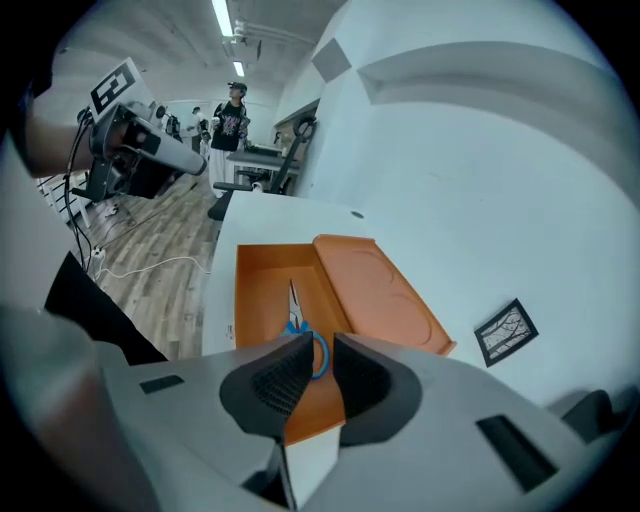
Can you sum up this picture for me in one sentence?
A gripper is held over an orange box with blue-handled scissors in it, on a white table in a workshop-like room.
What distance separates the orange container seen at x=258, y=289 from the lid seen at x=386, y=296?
about 21.9 centimeters
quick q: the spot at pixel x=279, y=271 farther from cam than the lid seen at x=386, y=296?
yes
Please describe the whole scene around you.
In front of my gripper is a white table with an open orange box, a matching orange piece leaning against it, and scissors inside. A small black-framed tag is off to the right, and another hand-held device with a square marker is at the upper left. Behind them is a room with a wood-look floor, loose cables, ceiling lights and a person standing in a cap and dark top.
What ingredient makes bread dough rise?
Yeast
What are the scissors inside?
The open orange box
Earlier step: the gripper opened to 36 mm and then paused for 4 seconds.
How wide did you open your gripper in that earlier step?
I opened it to 36 mm.
